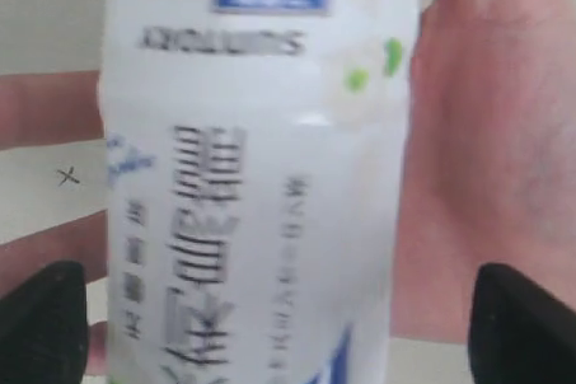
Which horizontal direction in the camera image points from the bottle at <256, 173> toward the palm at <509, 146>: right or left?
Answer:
Right.
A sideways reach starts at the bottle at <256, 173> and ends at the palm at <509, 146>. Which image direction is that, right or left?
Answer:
Right.
